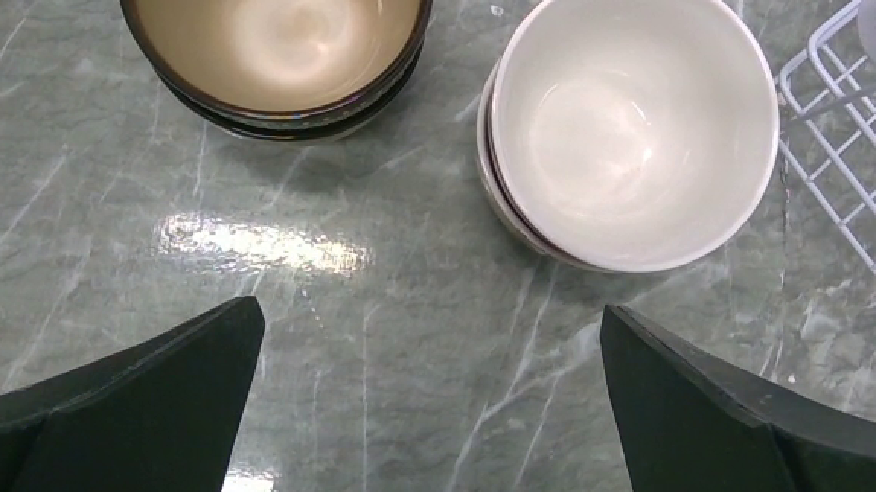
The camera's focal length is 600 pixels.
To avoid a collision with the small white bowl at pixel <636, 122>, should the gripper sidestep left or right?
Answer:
left
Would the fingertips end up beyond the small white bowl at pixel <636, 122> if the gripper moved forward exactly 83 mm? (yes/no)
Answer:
no
